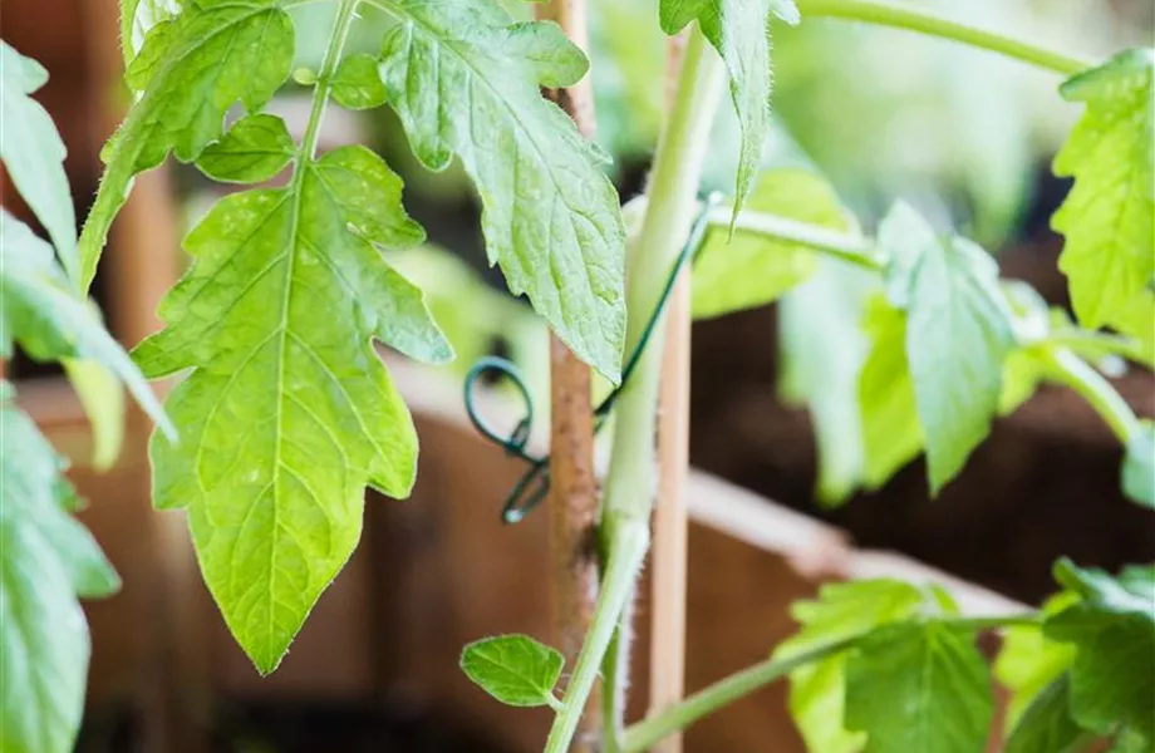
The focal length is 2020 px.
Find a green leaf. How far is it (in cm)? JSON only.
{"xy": [288, 388], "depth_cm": 30.5}
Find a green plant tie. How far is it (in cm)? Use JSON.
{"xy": [525, 427], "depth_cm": 39.7}
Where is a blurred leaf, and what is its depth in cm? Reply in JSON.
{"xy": [762, 254], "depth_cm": 42.4}
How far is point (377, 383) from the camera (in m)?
0.31
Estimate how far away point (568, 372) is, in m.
0.35
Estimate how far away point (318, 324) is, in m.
0.30
